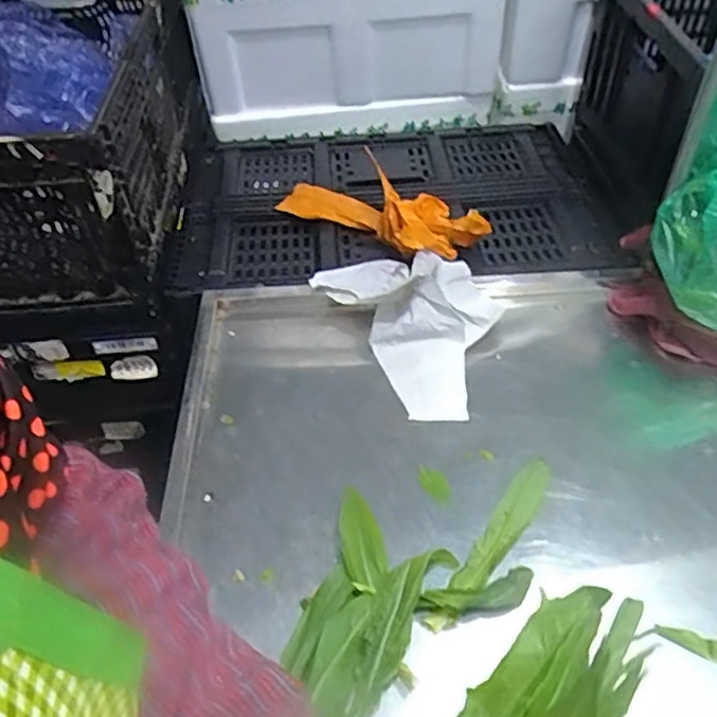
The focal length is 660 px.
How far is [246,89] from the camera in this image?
1.045m

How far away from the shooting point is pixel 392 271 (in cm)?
80.0

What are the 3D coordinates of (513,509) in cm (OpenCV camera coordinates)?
(14.2, 13.9, 59.7)

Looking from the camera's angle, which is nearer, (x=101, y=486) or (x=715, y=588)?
(x=101, y=486)

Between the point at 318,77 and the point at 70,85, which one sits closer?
the point at 70,85

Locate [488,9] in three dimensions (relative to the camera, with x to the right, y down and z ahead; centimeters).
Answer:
(20.0, -53.6, 102.1)

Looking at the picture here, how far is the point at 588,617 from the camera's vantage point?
0.334 m

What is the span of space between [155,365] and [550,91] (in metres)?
0.804

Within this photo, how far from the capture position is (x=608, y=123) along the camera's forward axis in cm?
103.6

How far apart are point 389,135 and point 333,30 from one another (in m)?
0.181

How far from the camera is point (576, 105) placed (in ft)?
3.708

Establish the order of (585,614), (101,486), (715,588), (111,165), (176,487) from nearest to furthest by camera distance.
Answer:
(585,614)
(101,486)
(715,588)
(176,487)
(111,165)

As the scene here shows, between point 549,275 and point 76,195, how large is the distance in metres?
0.551

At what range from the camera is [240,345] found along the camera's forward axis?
772 mm

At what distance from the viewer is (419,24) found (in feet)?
3.288

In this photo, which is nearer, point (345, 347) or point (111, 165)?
point (111, 165)

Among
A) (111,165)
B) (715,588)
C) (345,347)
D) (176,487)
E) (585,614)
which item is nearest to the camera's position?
(585,614)

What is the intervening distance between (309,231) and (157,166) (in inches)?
8.48

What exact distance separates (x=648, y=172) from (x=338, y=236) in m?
0.462

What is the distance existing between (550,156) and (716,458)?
572 mm

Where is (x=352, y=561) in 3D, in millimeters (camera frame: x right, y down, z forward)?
(-5, 174, 559)

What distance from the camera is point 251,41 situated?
99.8cm

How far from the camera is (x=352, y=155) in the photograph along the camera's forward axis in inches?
41.87
